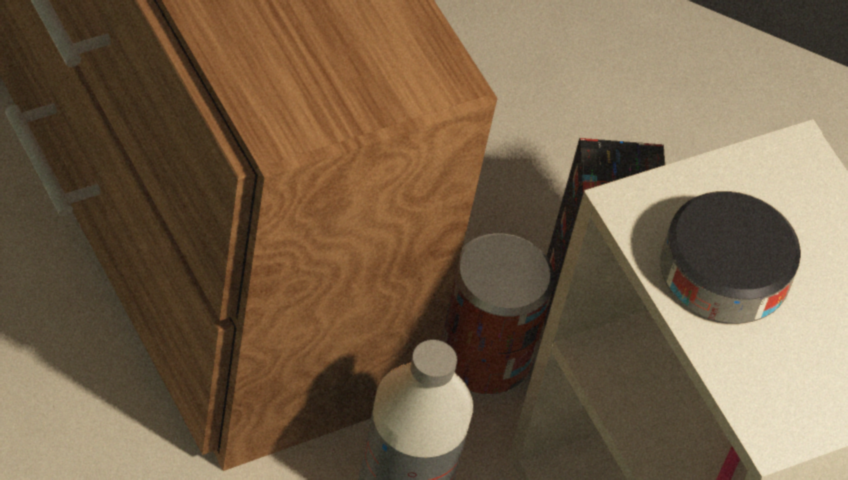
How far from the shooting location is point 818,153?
190.5 centimetres

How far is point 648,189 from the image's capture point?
6.127 feet

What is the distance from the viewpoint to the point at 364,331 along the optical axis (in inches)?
79.22

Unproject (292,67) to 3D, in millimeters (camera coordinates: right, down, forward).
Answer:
(-85, -112, 1859)

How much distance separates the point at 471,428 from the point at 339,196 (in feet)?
1.068

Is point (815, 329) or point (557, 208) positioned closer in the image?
point (815, 329)

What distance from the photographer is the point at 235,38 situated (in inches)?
73.51

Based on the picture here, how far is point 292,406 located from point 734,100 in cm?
51.8

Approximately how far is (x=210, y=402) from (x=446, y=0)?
1.666 feet

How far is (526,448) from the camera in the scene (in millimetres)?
2085

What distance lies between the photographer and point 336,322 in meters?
1.984

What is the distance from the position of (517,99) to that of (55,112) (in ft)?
1.299

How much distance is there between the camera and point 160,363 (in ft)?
6.865

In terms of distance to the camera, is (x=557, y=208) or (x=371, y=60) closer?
(x=371, y=60)

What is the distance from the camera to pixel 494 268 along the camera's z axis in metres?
2.077

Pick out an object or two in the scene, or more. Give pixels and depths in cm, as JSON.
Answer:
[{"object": "bottle", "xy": [419, 419], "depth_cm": 195.6}]

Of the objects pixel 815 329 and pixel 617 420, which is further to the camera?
pixel 617 420

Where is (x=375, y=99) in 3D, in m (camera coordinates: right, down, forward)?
(-0.031, -0.091, 1.852)
